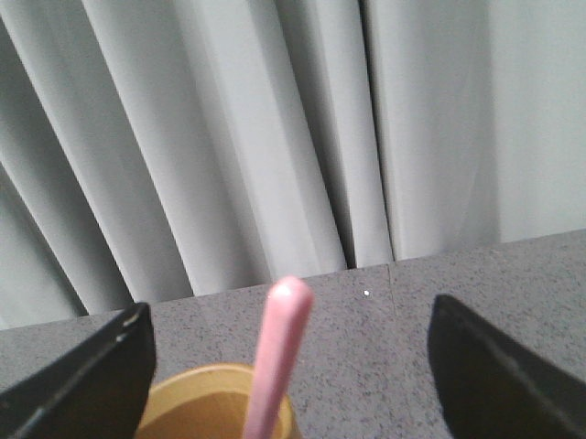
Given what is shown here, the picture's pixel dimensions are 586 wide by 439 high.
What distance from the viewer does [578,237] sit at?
0.442 metres

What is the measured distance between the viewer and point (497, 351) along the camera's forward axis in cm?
8.4

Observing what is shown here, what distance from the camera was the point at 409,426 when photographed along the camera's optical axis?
0.298 meters

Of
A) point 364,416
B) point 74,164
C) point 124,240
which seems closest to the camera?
point 364,416

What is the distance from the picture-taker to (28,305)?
22.67 inches

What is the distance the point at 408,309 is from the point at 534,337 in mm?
102

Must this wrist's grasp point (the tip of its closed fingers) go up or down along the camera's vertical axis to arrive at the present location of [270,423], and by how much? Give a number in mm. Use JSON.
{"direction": "down", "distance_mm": 24}

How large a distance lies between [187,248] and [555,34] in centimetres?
42.7

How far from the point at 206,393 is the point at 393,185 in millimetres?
322

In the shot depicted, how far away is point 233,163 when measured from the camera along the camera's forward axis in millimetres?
504

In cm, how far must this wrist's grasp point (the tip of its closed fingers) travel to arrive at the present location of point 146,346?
3.8

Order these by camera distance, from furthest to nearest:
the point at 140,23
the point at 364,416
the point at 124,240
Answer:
the point at 124,240 > the point at 140,23 > the point at 364,416

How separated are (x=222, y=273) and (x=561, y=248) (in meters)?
0.358

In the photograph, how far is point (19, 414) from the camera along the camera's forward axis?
6.7 centimetres

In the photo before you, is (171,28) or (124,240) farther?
(124,240)

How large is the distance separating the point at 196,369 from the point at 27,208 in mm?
447

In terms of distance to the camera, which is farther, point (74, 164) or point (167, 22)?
point (74, 164)

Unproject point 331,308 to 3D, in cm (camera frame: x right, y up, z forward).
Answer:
(4.1, -9.8, 44.1)

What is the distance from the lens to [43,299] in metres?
0.572

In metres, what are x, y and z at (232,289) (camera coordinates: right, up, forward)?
(-0.070, -0.098, 0.549)

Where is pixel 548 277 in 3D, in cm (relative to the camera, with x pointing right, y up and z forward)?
(22.6, -6.0, 39.7)

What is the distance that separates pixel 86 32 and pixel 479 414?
1.627 ft

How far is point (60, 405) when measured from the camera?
7.0cm

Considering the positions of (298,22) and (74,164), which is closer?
(298,22)

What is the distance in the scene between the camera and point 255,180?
1.615 ft

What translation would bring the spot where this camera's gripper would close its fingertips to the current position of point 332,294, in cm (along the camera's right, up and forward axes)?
(4.1, -5.6, 34.6)

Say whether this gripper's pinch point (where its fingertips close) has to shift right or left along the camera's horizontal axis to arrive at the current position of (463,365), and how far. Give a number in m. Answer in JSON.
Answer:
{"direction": "right", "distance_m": 0.033}
